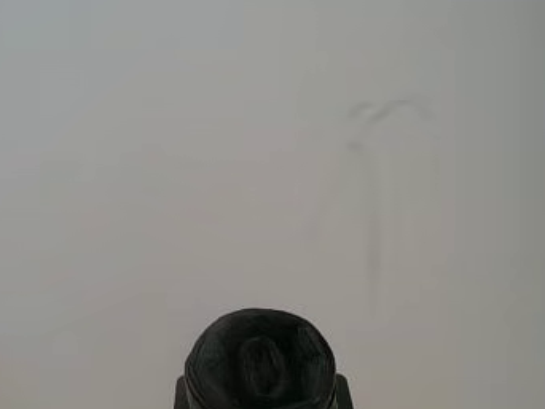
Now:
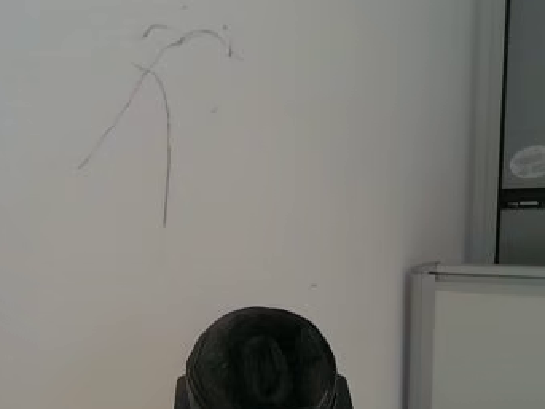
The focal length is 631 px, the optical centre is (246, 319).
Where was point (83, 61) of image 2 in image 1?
[300, 148]
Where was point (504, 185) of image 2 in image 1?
out of view
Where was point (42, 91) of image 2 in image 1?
[270, 179]
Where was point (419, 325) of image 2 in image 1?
out of view
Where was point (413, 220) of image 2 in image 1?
out of view
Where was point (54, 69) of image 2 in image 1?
[279, 159]
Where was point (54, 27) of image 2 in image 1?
[277, 126]
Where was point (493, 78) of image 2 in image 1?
out of view
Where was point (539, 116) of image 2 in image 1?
out of view
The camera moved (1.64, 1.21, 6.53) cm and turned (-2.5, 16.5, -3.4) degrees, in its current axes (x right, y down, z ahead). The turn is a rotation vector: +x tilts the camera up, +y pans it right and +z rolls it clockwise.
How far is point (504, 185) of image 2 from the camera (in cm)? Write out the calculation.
Match in image 1: out of view, so can't triangulate
Depth by eye ~ 102.0 cm
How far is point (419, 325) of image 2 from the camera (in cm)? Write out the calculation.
Match in image 1: out of view, so can't triangulate
Depth by eye ~ 86.5 cm
